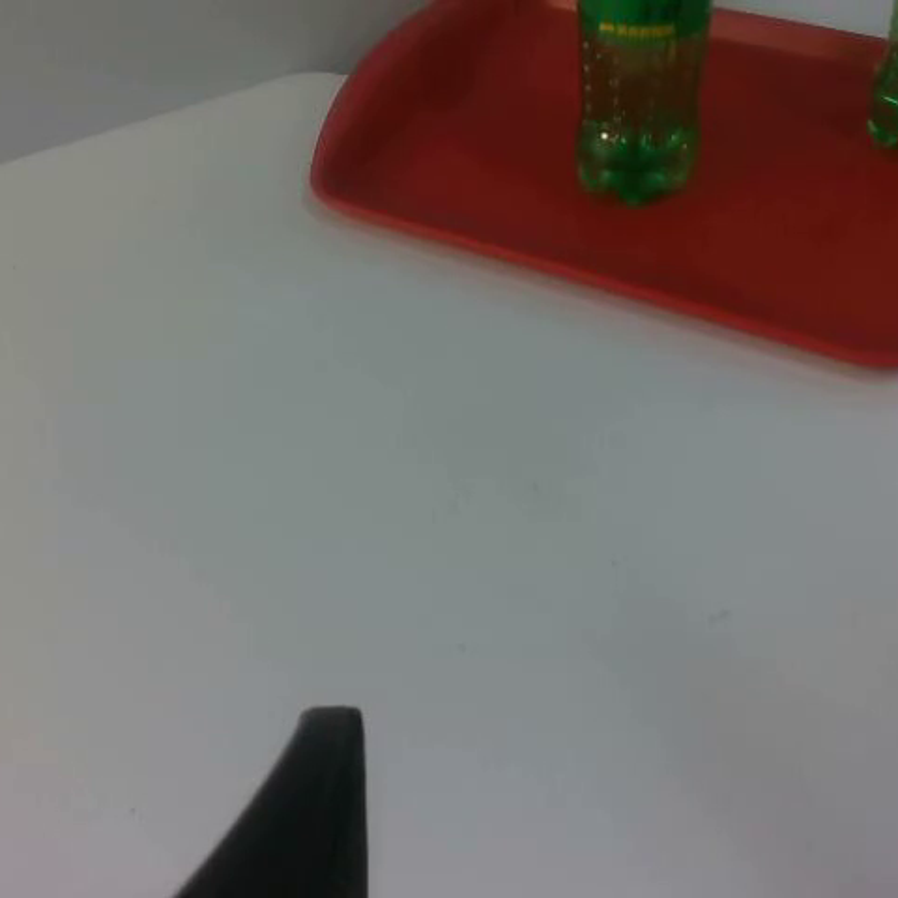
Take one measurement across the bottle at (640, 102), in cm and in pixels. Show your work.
True span ≈ 5.7 cm
Opposite edges: (582, 102), (696, 102)
Span in the image = 696 − 582 = 114 px
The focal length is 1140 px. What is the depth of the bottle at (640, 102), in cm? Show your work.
Distance = focal length × true span / span in the image = 1140 × 5.7 / 114 = 57.0 cm
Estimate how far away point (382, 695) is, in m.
0.448
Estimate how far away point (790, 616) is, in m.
0.451
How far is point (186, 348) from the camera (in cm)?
59.0
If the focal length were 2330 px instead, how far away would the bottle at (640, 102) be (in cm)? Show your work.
Distance = focal length × true span / span in the image = 2330 × 5.7 / 114 = 116.5 cm
